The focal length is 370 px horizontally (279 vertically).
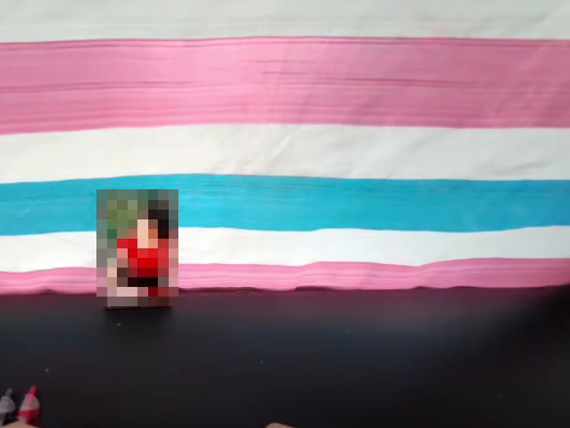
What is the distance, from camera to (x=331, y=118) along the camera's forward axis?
1.170ft

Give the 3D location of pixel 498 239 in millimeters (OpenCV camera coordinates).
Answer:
(217, 45, 521)

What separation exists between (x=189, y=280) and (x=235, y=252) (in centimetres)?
6.8

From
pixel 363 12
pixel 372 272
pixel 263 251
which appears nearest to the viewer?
pixel 363 12

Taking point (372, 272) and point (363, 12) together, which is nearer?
point (363, 12)

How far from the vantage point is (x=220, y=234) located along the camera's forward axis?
0.401 metres

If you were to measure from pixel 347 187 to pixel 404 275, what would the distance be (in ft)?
0.618

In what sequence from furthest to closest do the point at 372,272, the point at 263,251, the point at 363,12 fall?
the point at 372,272 → the point at 263,251 → the point at 363,12

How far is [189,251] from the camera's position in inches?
15.71

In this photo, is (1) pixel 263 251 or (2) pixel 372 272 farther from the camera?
(2) pixel 372 272

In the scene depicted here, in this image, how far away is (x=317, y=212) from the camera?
41.7 cm

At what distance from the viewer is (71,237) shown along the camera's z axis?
0.335 meters

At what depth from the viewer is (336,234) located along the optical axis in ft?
1.457

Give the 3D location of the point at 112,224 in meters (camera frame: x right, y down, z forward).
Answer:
(-0.152, 0.008, 0.320)

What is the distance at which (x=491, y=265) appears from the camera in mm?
556

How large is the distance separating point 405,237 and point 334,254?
74 mm

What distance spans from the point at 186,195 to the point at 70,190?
0.112m

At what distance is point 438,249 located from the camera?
50.1cm

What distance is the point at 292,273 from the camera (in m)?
0.459

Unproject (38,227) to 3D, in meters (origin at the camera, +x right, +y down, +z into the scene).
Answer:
(-0.233, 0.010, 0.316)

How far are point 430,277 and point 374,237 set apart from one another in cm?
12.7

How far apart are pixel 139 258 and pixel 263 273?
0.152m
